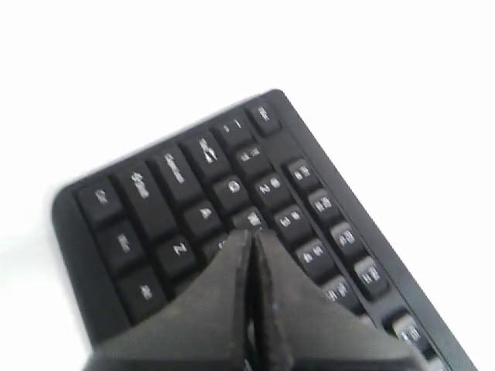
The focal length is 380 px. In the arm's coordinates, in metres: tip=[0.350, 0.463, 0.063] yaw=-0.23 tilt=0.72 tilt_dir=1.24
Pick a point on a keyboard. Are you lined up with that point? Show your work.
Keyboard: at (141, 224)
Going straight down, the gripper lands at: (232, 291)
Error right in the image ≈ -0.046 m
Error up in the image ≈ 0.029 m
Image right, in the arm's axes = (cos(yaw), sin(yaw)) = (cos(-0.23), sin(-0.23)) = (0.974, -0.228)
Image up, in the arm's axes = (-sin(yaw), cos(yaw)) = (0.228, 0.974)
Move = error right × image right + error up × image up = -0.046 × (0.974, -0.228) + 0.029 × (0.228, 0.974) = (-0.038, 0.039) m
New position = tip + move = (0.350, 0.463) + (-0.038, 0.039) = (0.312, 0.502) m
Length of the move = √((-0.038)² + 0.039²) = 0.054 m
Lined up (within 0.02 m)? 0.054 ≥ 0.02, so no
